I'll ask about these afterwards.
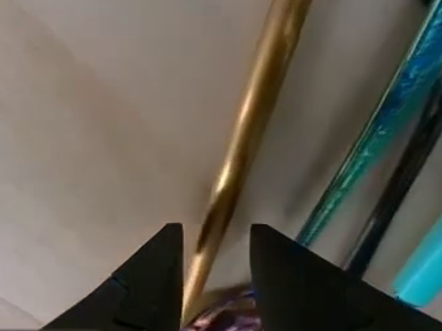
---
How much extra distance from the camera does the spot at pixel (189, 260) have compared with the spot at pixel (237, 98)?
2.3 centimetres
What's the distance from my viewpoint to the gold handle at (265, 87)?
9.8 centimetres
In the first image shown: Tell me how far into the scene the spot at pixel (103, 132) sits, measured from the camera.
10.1 centimetres
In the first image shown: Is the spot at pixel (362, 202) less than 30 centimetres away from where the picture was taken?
yes
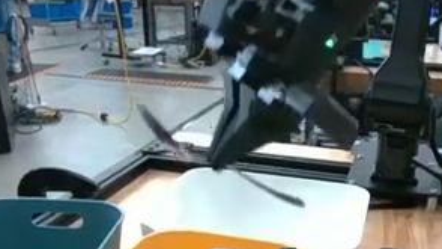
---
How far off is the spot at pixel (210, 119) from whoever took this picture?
375.2 centimetres
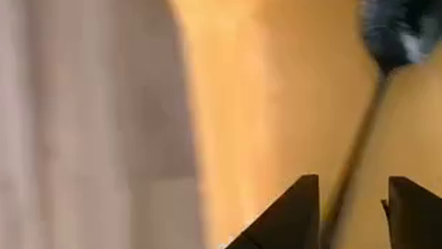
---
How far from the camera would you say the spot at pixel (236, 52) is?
24.0 centimetres
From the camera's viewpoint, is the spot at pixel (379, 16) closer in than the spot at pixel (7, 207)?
yes
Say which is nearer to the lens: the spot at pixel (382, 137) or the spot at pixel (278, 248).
the spot at pixel (278, 248)
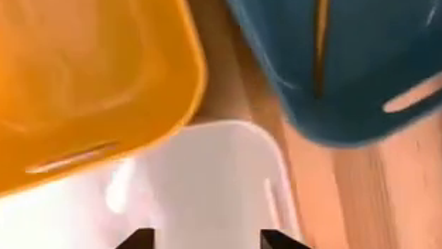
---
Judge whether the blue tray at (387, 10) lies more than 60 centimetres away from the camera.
no
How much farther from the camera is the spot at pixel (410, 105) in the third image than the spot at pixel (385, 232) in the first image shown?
10.4 centimetres
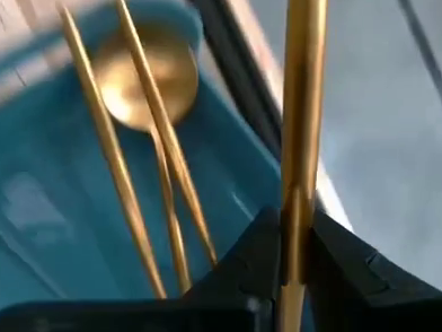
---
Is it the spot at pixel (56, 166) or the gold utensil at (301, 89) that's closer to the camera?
the gold utensil at (301, 89)
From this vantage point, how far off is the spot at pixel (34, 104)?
16.9 centimetres
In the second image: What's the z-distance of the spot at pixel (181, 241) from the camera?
40.5 centimetres
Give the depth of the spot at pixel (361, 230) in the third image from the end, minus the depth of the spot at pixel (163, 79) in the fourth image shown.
-4.1 centimetres
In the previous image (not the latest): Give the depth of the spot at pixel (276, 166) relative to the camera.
22.2 centimetres
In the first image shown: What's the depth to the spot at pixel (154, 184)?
10.9 centimetres
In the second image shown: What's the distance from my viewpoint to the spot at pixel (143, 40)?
579.7 centimetres
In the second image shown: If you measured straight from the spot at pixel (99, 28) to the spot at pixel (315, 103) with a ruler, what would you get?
581.3 centimetres
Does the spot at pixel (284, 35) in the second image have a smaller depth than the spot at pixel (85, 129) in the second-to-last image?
no
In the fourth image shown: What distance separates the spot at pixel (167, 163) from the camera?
21.0 centimetres
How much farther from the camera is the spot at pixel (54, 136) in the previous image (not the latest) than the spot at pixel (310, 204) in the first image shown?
14.5 centimetres
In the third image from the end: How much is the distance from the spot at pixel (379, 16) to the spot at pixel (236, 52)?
7.7 centimetres
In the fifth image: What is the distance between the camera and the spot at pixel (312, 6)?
7.3 centimetres
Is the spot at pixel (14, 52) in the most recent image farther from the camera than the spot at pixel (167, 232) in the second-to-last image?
no
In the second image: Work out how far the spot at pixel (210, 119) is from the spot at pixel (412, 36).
318.4 centimetres
